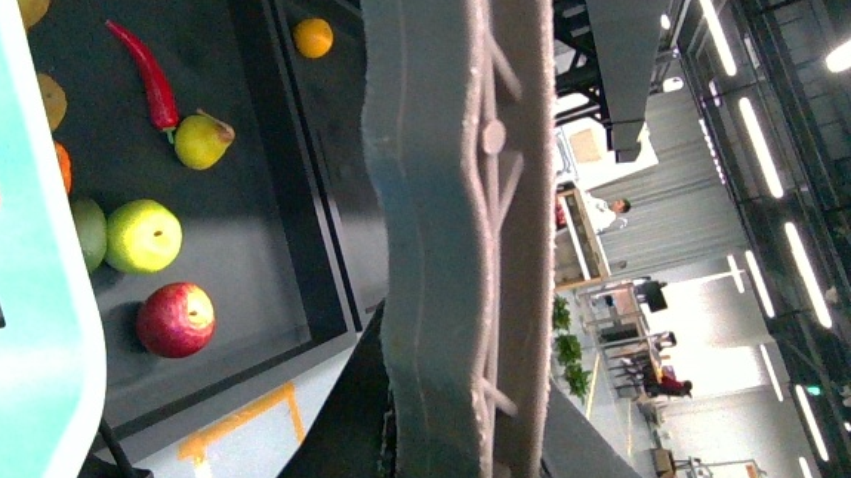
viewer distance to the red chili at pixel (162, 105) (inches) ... 29
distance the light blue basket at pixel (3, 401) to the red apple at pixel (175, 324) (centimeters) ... 41
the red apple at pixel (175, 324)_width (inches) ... 3
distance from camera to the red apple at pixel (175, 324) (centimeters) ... 62
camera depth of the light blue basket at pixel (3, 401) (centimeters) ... 22
